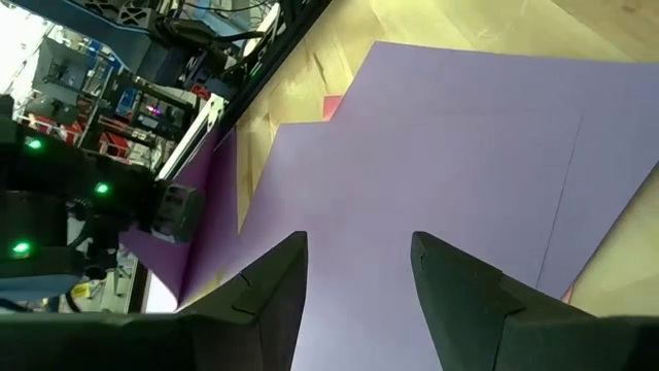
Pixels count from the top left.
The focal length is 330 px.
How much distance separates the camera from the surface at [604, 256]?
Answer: 13.3 cm
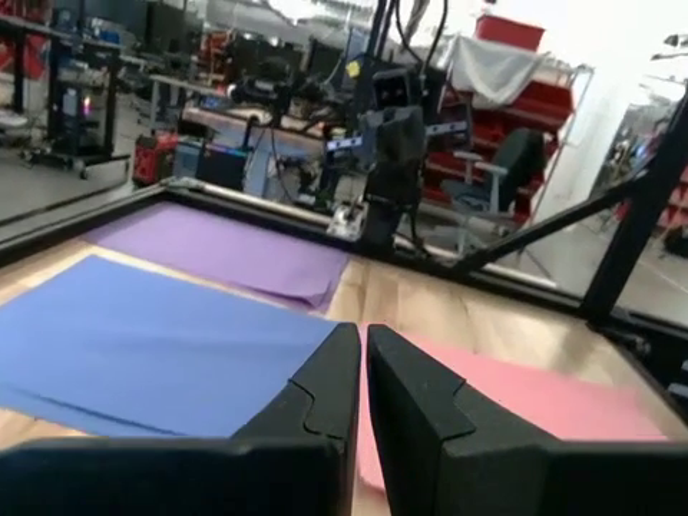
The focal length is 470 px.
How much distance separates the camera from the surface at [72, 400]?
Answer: 31.4 cm
